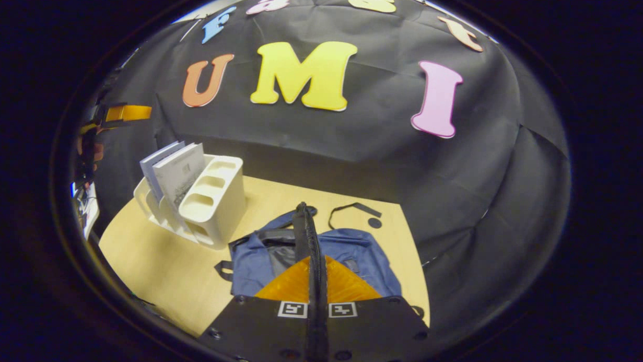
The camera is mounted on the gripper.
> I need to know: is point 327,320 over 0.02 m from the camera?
yes
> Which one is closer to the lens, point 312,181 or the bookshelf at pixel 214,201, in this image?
the bookshelf at pixel 214,201
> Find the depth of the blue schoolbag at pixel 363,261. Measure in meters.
0.397 m
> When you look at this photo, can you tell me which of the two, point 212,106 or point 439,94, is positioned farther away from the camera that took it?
point 212,106
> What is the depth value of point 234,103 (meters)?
0.601 m
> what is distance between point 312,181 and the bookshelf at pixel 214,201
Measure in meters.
0.427 m
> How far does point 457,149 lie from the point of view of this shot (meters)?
0.475 m
